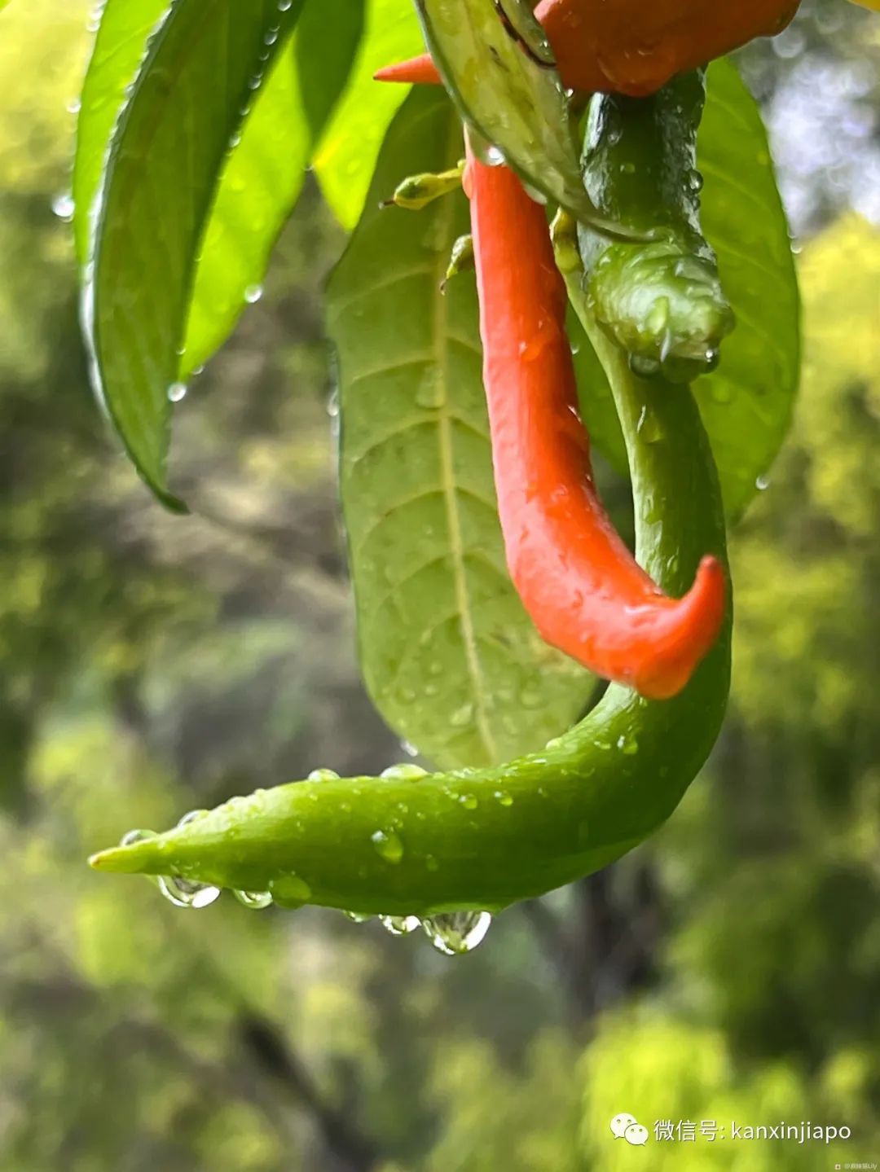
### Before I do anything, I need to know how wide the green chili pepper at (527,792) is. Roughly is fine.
15 mm.

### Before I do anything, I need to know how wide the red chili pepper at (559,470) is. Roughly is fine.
10 mm.

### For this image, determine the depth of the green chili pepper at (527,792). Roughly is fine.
191 mm.

